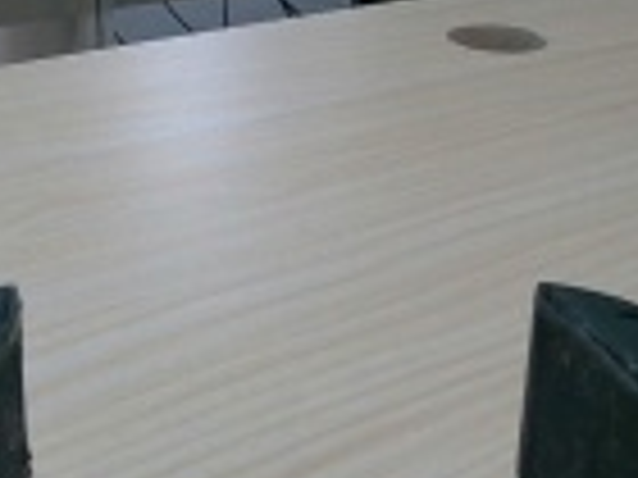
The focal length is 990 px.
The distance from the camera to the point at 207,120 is 39.7 centimeters.
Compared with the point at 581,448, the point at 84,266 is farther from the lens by 19.4 centimeters.
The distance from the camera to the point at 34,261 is 28.8 centimeters.
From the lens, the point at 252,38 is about 49.5 centimeters away.
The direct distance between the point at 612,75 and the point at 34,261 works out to 29.6 centimeters.
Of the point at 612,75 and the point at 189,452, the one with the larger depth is the point at 612,75.
